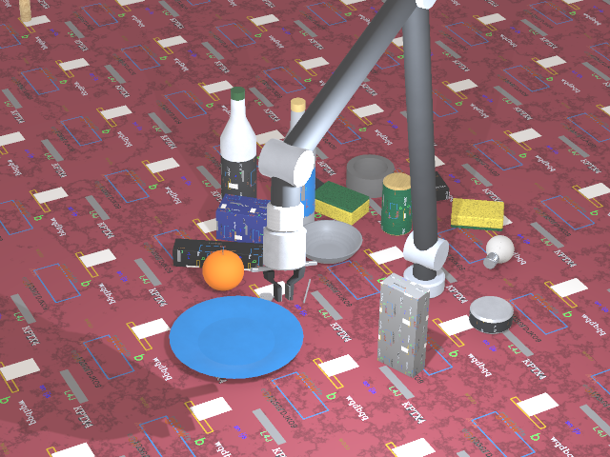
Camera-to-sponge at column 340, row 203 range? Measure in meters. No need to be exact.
3.4 metres

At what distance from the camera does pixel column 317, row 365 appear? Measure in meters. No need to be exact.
3.0 metres

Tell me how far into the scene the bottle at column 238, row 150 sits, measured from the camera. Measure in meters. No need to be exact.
3.3 metres

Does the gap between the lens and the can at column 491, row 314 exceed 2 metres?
yes

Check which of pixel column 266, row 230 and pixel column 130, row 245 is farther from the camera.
pixel column 130, row 245

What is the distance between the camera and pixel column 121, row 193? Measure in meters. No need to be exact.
3.5 metres

